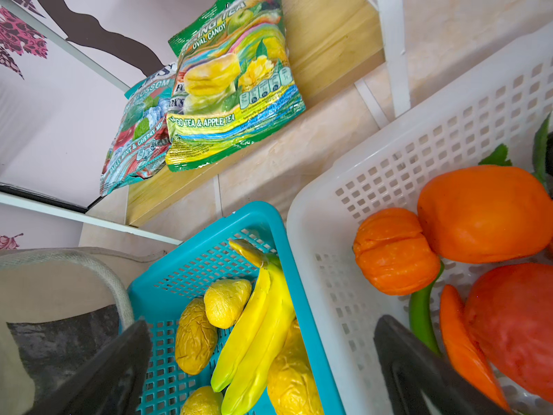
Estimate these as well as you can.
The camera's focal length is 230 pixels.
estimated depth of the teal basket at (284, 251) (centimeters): 20
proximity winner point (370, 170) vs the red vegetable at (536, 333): red vegetable at (536, 333)
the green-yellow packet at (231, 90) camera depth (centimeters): 17
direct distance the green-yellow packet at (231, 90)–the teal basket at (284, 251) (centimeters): 13
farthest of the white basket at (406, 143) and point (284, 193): point (284, 193)
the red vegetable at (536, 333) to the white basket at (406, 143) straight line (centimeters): 13
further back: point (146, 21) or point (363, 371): point (146, 21)
